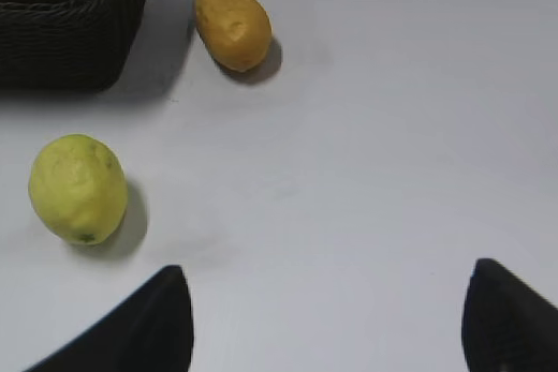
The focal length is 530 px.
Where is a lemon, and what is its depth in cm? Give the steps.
Position in the image: (78, 189)
Edges: (41, 150), (118, 227)
Span in pixels = sqrt((118 - 41)^2 + (227 - 150)^2) = 109 px
Actual span ≈ 7.8 cm
Distance from the camera = focal length * actual span / span in pixels = 530 * 7.8 / 109 = 37.9 cm
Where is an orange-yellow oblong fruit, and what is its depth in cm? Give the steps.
Position in the image: (234, 20)
Edges: (201, 38), (262, 7)
Span in pixels = sqrt((262 - 201)^2 + (38 - 7)^2) = 68 px
Actual span ≈ 6.6 cm
Distance from the camera = focal length * actual span / span in pixels = 530 * 6.6 / 68 = 51.4 cm
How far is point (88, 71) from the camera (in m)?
0.479
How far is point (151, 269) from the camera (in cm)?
38.6
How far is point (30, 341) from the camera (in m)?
0.365
